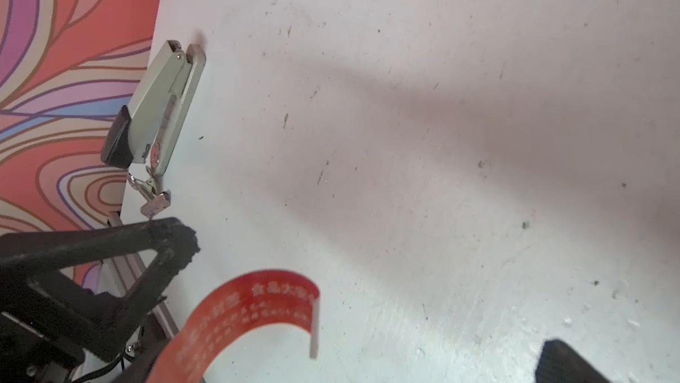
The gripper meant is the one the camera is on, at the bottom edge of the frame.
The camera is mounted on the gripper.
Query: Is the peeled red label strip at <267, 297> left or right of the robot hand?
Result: left
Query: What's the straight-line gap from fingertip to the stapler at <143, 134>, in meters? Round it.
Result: 0.39
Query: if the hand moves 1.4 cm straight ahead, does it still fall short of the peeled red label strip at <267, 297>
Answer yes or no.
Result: Yes.
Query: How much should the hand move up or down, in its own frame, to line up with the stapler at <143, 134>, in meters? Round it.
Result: down 0.08
